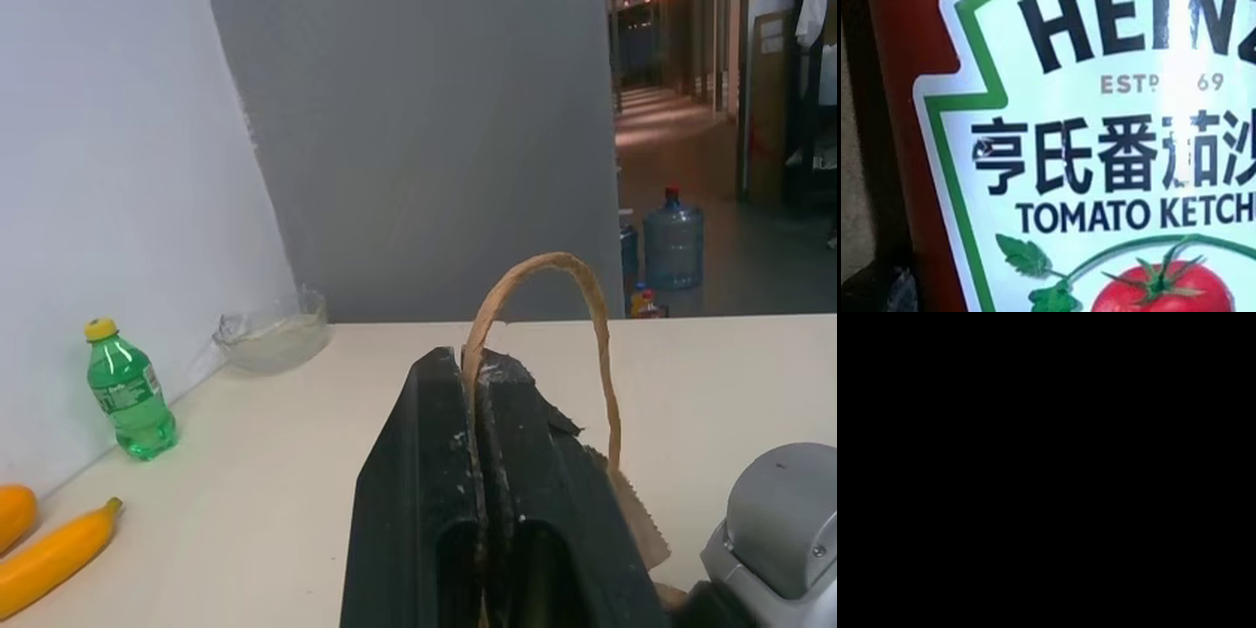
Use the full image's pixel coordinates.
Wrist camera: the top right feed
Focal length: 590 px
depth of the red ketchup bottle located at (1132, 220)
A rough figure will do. 7 cm.
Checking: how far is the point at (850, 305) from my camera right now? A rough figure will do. 7 cm.
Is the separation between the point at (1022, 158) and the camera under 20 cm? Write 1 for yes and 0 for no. 1
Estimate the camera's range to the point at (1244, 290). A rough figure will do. 7 cm.
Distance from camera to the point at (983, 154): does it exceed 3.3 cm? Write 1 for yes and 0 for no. 1
